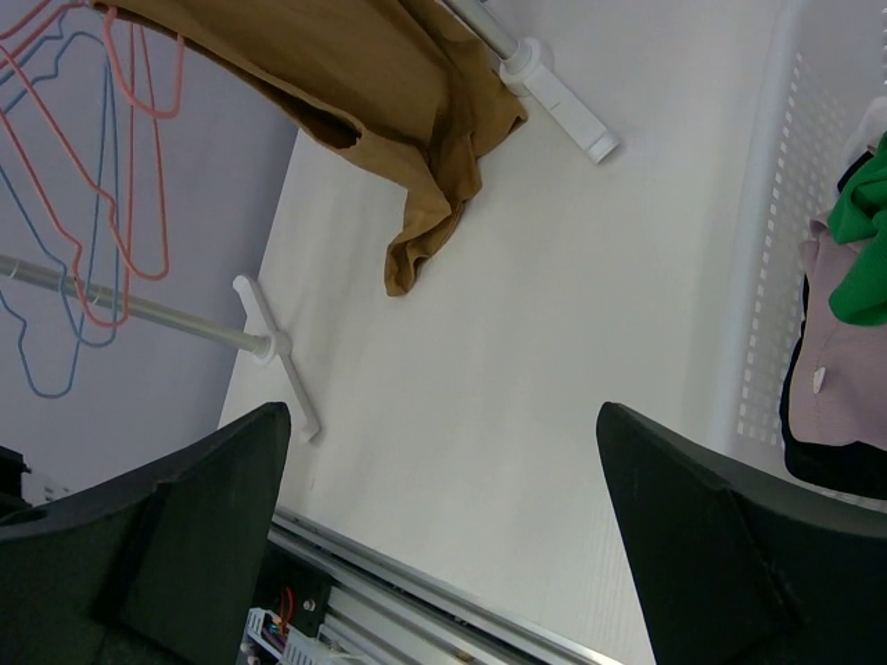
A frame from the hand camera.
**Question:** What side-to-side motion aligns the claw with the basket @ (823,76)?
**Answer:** Right: 24.9 cm

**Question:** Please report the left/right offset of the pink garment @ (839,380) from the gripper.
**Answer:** Right: 20.8 cm

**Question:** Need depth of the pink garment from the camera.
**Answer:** Around 28.4 cm

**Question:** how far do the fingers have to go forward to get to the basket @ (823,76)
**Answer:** Around 27.6 cm

